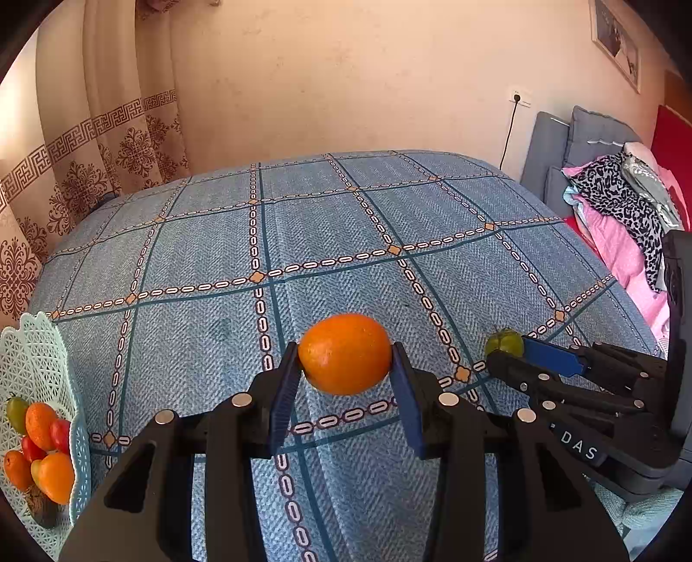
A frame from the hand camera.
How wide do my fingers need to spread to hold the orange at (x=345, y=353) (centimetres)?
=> 4.0 centimetres
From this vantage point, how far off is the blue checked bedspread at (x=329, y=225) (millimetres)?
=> 269 millimetres
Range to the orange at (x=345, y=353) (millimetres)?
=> 104 millimetres
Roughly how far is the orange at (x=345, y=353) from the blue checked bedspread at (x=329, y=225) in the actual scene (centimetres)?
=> 18.7 centimetres
